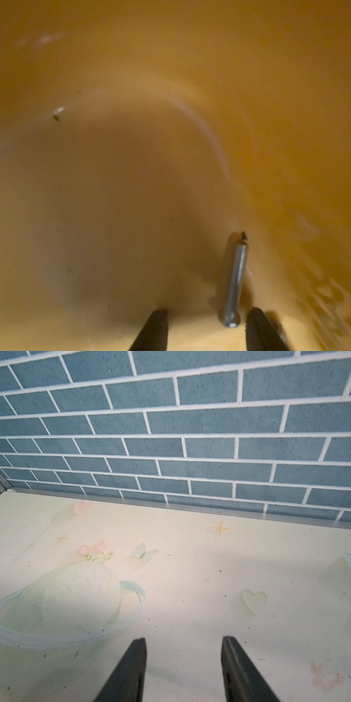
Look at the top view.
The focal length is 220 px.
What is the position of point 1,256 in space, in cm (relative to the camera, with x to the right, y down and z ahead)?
(-6.2, 2.8, 9.0)

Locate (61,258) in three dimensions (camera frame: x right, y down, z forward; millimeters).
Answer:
(-41, 29, 89)

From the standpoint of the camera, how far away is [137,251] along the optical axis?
8.7 centimetres

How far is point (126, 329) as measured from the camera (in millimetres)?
95

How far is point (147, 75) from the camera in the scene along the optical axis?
0.074 m

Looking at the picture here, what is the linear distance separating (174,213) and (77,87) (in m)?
0.049

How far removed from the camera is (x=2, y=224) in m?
0.087

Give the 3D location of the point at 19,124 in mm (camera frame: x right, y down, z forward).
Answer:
(-48, -15, 78)

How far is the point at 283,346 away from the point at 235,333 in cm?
3.5

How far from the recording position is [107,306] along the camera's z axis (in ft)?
0.304

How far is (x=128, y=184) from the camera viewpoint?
81 millimetres

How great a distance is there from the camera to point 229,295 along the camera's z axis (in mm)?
88

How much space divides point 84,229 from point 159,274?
0.032 meters

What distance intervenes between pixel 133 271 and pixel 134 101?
59 millimetres

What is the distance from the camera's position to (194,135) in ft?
0.251

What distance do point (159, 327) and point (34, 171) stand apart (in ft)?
0.217

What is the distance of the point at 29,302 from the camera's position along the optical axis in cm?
9.4

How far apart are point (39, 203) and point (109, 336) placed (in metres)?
0.059
